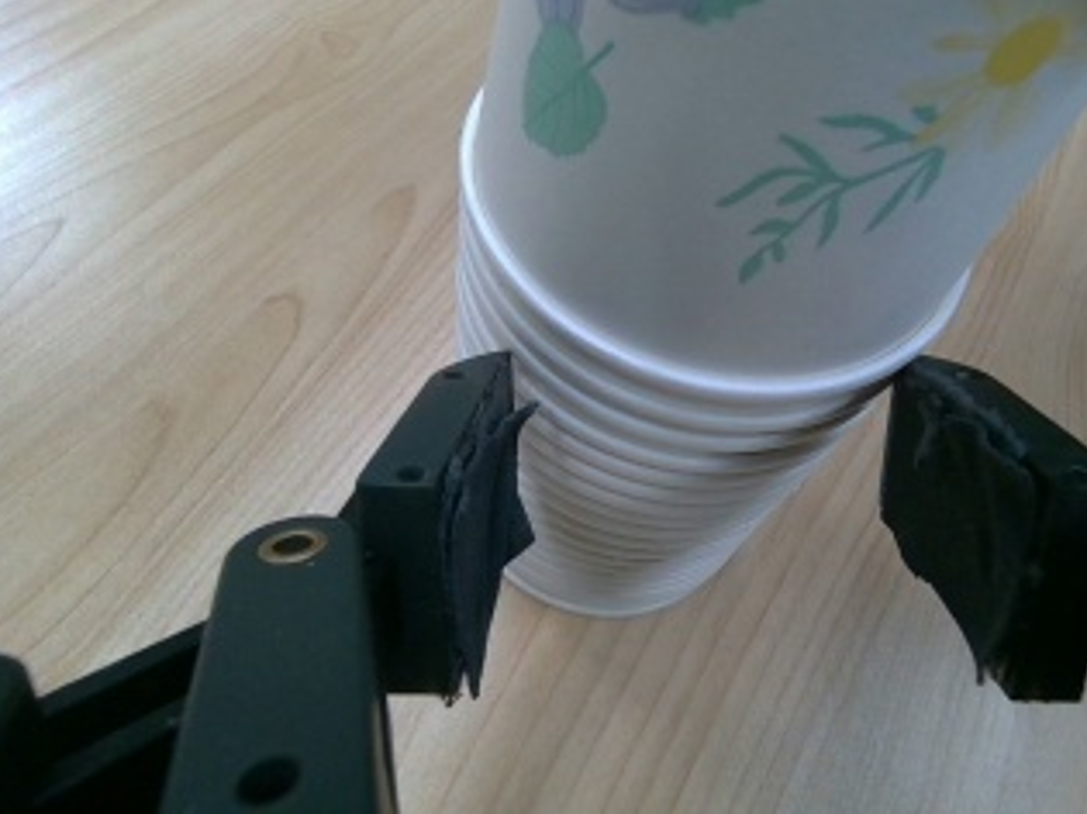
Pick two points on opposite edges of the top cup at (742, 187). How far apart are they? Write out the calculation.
Physical size: about 5.9 cm
Endpoints: (477, 187), (1023, 187)
Apparent size = 1023 - 477 = 546 px
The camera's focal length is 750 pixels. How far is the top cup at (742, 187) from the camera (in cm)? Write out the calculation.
Depth = focal length * physical size / apparent size = 750 * 5.9 / 546 = 8.1 cm
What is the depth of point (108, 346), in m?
0.183
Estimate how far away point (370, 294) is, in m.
0.205
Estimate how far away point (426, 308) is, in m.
0.206
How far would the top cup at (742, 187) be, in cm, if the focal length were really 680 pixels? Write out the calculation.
Depth = focal length * physical size / apparent size = 680 * 5.9 / 546 = 7.3 cm
